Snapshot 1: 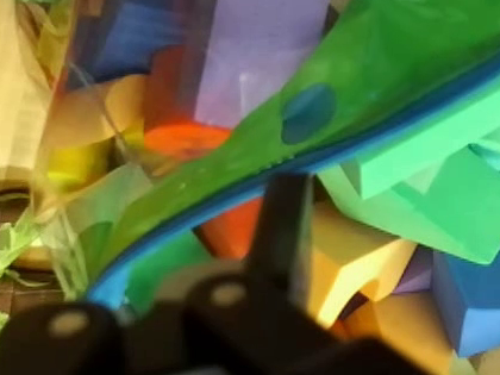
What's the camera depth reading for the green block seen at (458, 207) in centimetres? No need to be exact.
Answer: 35 centimetres
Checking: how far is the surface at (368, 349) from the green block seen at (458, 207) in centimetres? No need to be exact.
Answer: 27 centimetres
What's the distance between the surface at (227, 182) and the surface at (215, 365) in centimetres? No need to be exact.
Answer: 11 centimetres
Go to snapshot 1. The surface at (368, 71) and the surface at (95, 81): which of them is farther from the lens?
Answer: The surface at (95, 81)
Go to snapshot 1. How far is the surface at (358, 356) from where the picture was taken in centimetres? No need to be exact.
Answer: 9 centimetres
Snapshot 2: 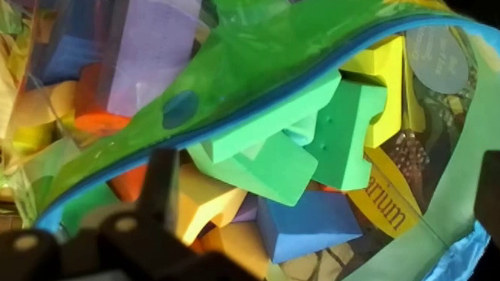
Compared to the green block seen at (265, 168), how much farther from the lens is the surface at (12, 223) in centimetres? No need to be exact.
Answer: 24 centimetres
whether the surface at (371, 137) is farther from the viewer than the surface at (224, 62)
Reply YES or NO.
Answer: YES
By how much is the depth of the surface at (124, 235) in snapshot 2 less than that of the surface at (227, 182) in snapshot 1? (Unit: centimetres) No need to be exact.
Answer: 11 centimetres
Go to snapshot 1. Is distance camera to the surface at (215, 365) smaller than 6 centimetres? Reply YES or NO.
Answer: NO
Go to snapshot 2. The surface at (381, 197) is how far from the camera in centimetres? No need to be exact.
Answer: 47 centimetres
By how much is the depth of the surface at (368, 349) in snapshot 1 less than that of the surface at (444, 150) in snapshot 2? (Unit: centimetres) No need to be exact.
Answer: 31 centimetres
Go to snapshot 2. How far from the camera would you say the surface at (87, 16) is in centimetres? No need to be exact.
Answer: 29 centimetres
